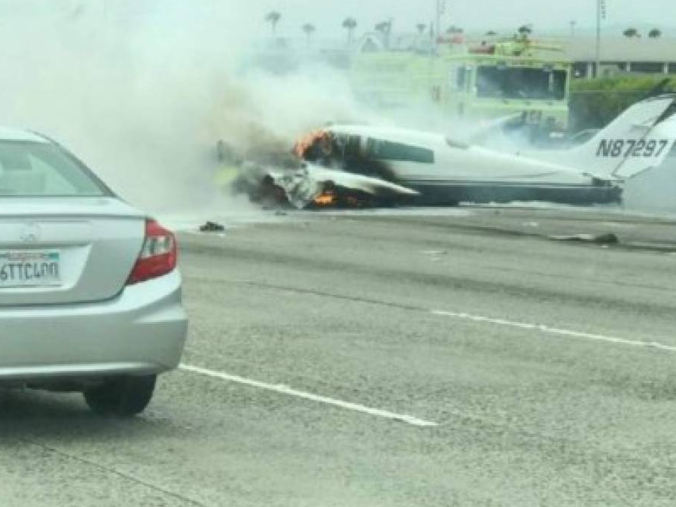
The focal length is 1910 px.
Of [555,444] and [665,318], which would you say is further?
[665,318]

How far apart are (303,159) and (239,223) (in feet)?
14.7

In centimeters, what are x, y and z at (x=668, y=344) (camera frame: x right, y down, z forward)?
(226, 63, 1302)

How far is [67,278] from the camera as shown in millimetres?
8524

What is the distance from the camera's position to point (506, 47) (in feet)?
117

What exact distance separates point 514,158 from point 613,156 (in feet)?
6.39

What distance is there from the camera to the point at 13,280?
8396mm

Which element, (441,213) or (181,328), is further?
(441,213)

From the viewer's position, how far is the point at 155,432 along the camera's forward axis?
358 inches

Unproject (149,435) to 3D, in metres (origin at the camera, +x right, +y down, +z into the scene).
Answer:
(-0.89, 0.86, 8.99)

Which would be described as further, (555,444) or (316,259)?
(316,259)

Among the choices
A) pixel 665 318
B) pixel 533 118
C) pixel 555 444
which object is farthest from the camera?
pixel 533 118

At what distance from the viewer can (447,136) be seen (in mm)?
32338

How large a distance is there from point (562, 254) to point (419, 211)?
9154mm

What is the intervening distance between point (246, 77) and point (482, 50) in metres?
4.93

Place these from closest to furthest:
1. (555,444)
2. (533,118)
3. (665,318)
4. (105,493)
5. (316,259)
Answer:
(105,493) → (555,444) → (665,318) → (316,259) → (533,118)

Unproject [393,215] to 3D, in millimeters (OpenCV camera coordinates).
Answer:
(844, -580, 29122)

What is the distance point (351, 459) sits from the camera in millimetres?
8452

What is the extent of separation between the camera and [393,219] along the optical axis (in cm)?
2812

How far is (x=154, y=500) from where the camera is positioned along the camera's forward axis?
7.43 m

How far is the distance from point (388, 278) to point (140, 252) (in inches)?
368

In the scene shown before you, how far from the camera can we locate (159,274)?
888cm

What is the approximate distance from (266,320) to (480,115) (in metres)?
20.9
